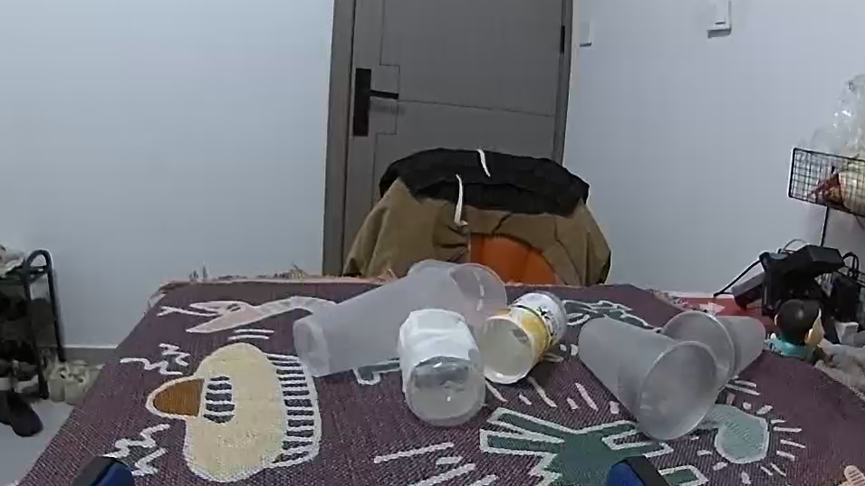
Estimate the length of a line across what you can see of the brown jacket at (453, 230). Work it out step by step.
True size: about 58.5 cm
Edge pixels: (360, 227), (604, 237)
Size in the image = sqrt((604 - 360)^2 + (237 - 227)^2) = 244 px
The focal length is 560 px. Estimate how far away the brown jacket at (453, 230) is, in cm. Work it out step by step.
Distance = focal length * true size / size in the image = 560 * 58.5 / 244 = 134.3 cm
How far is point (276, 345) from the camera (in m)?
0.561
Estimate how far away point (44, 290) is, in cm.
179.8
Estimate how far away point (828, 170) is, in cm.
73.7
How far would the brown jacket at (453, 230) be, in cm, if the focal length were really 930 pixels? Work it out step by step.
Distance = focal length * true size / size in the image = 930 * 58.5 / 244 = 223.0 cm
